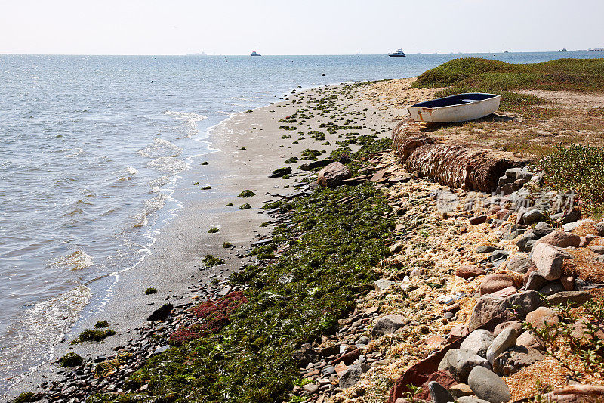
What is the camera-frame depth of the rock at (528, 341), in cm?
511.3
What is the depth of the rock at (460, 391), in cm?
484.0
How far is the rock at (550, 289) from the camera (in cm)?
592.2
